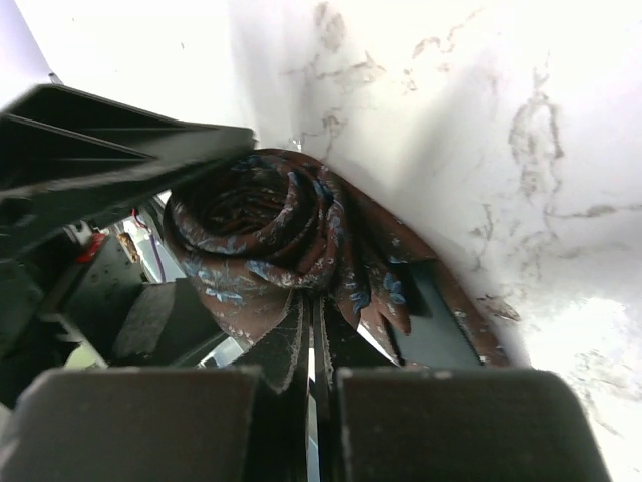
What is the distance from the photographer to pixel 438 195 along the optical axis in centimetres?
11.2

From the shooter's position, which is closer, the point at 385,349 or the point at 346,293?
the point at 346,293

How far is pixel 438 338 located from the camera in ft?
0.451

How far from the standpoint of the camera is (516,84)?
0.080 m

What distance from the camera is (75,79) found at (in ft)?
1.628

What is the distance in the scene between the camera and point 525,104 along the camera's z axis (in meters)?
0.081

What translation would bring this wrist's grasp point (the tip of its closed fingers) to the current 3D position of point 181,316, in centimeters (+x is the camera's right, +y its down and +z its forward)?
(-6.7, 1.7, 4.7)

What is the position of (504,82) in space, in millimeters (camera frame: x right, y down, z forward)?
(39, -33, 82)

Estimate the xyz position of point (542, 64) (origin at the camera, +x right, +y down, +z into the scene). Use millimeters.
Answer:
(43, -34, 74)

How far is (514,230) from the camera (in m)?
0.098

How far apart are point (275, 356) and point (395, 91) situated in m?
0.075

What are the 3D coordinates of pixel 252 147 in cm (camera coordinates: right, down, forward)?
(-2.5, -3.5, 14.5)

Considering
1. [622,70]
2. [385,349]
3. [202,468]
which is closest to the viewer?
[202,468]

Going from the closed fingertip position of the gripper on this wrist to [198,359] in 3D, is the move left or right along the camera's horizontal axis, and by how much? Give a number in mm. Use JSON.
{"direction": "left", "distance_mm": 56}

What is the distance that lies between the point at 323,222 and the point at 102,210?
7.0 centimetres

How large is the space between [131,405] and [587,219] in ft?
0.295

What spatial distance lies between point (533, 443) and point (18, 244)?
132 mm

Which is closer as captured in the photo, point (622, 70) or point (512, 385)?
point (512, 385)

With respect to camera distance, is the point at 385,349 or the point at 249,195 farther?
the point at 385,349

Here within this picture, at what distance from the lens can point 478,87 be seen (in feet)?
0.283

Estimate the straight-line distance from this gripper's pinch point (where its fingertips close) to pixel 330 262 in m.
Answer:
0.031

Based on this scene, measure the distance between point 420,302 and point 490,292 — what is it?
2.6 centimetres

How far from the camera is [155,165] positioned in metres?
0.130

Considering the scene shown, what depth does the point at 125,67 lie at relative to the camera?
29.4cm

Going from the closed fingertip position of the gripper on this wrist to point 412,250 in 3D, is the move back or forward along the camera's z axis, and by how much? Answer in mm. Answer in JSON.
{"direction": "back", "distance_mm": 26}

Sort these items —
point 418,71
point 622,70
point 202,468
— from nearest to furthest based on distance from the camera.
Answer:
point 202,468 < point 622,70 < point 418,71

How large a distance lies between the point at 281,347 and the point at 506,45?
0.079m
